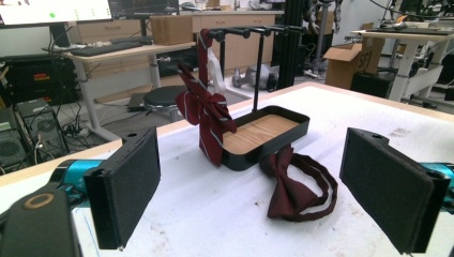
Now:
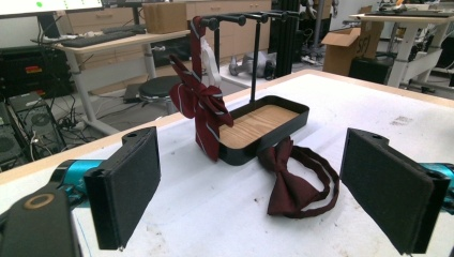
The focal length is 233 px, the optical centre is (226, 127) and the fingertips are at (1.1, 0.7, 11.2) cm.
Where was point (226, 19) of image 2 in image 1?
[231, 32]
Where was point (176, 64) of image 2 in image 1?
[183, 73]
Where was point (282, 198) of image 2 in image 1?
[281, 202]
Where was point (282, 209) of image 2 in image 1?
[281, 212]
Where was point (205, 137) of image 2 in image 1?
[208, 143]
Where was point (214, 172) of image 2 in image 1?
[217, 177]
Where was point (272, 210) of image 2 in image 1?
[272, 213]
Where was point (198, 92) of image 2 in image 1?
[204, 99]
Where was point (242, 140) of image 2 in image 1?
[244, 147]
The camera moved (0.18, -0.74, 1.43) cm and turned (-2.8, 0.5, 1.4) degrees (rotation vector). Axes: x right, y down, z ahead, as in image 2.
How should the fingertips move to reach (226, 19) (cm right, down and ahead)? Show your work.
In image 1: (231, 32)
Lens distortion: small
With the camera's turn undone = (231, 32) rotated by (2.8, -0.5, -1.4) degrees = (227, 18)
Shift in x = 227 - 226 = 1 px, too small to triangulate
Depth by eye: about 30.7 cm
Right of the camera = (x - centre x) * depth / focal length = (226 - 226) * 30.7 / 233 = 0.0 cm
Down from the camera = (y - centre y) * depth / focal length = (19 - 127) * 30.7 / 233 = -14.2 cm
From the fingertips = (right, down, depth) - fingertips = (0.0, -14.2, 30.7) - (1.1, 0.7, 11.2) = (-1.1, -14.9, 19.5) cm
If I closed now, would that point be between the fingertips? no
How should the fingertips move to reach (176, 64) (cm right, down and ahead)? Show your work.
In image 1: (183, 73)
Lens distortion: small
With the camera's turn undone = (183, 73) rotated by (2.8, -0.5, -1.4) degrees = (179, 62)
Shift in x = 179 - 176 = 3 px, too small to triangulate
Depth by eye: about 31.1 cm
Right of the camera = (x - centre x) * depth / focal length = (176 - 226) * 31.1 / 233 = -6.7 cm
Down from the camera = (y - centre y) * depth / focal length = (64 - 127) * 31.1 / 233 = -8.4 cm
From the fingertips = (right, down, depth) - fingertips = (-6.7, -8.4, 31.1) - (1.1, 0.7, 11.2) = (-7.8, -9.1, 19.9) cm
If I closed now, would that point be between the fingertips? no
